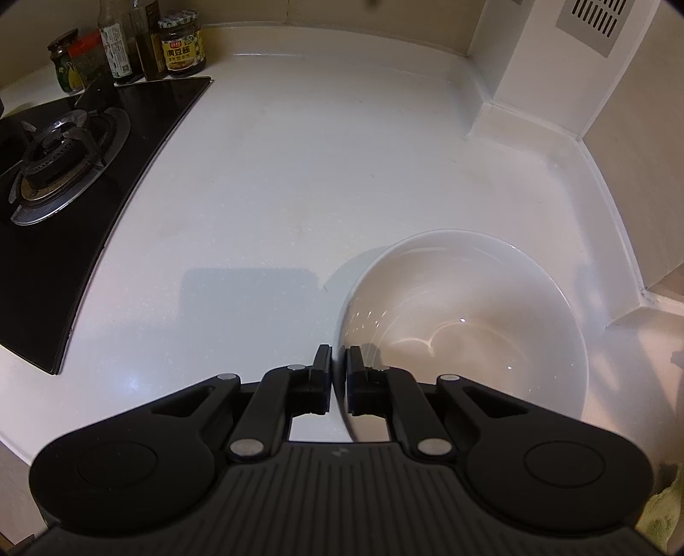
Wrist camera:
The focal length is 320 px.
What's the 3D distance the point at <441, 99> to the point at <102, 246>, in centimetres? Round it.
45

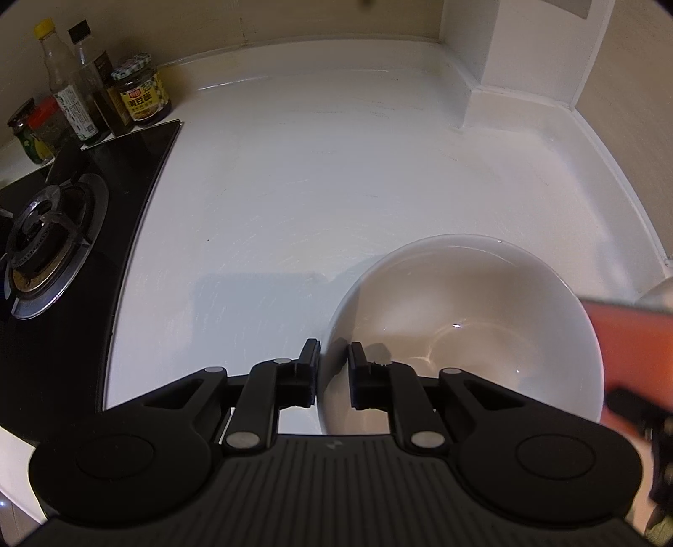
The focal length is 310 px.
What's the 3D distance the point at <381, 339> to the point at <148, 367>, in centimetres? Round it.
18

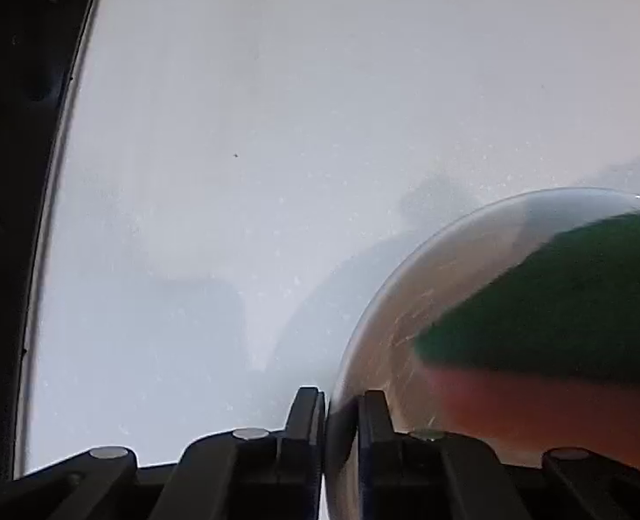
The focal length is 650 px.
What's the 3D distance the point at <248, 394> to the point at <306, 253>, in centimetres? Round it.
6

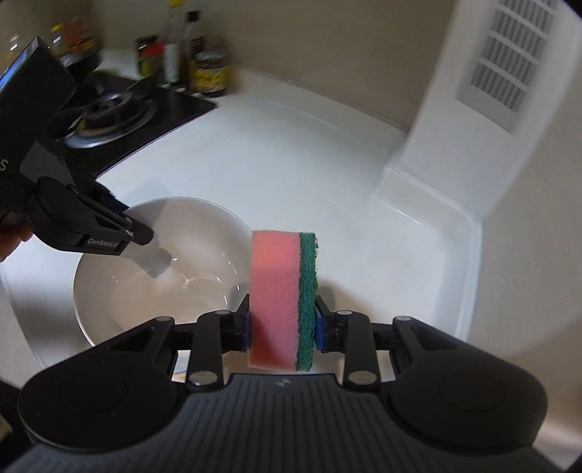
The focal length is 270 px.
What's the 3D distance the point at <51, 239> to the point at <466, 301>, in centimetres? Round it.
33

